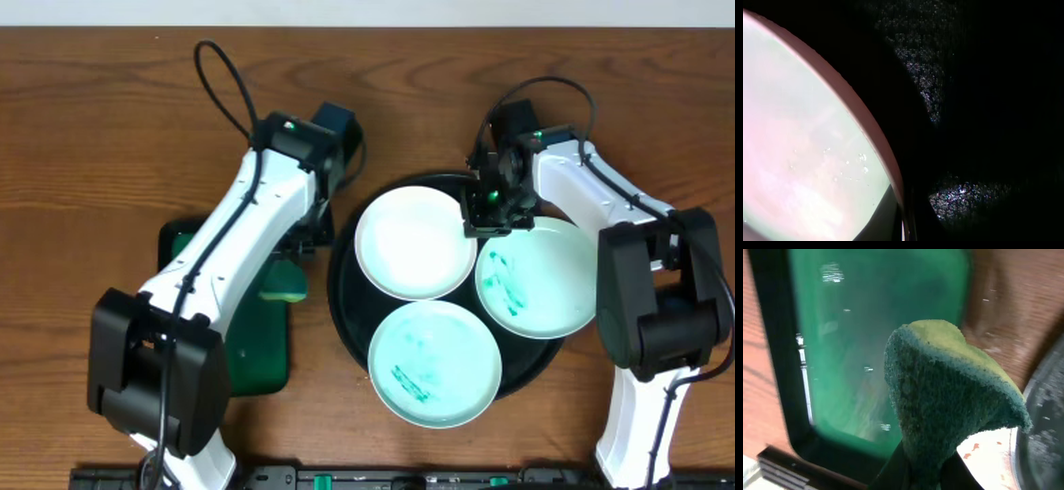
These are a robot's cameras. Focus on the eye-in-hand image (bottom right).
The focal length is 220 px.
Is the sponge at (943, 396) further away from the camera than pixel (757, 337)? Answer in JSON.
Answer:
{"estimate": false}
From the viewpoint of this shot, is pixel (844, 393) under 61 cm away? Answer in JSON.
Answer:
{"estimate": true}
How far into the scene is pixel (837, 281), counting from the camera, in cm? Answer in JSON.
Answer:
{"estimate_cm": 21.1}
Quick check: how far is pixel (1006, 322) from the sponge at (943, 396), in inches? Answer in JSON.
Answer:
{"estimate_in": 5.4}
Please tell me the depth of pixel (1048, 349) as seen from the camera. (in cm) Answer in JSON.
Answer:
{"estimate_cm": 16.5}
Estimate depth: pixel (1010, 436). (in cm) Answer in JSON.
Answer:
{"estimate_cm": 21.0}
